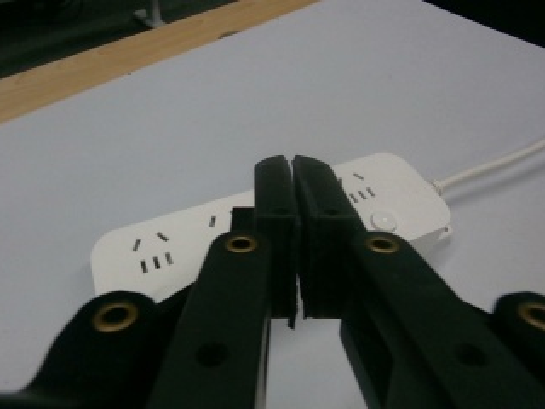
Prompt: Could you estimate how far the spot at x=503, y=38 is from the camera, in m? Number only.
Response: 0.472

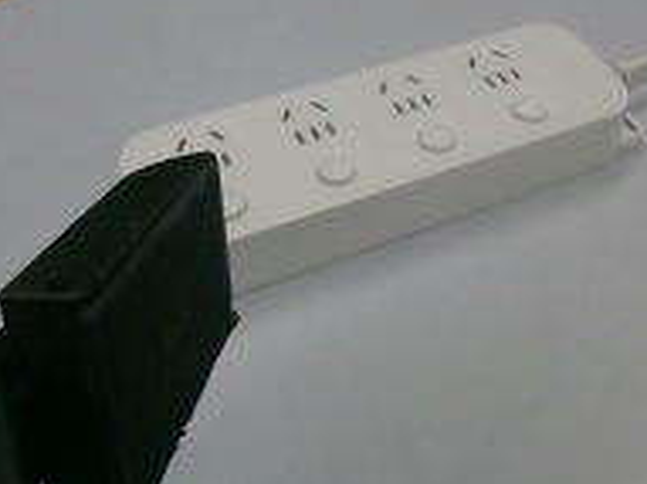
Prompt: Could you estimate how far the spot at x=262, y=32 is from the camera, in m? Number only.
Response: 0.391

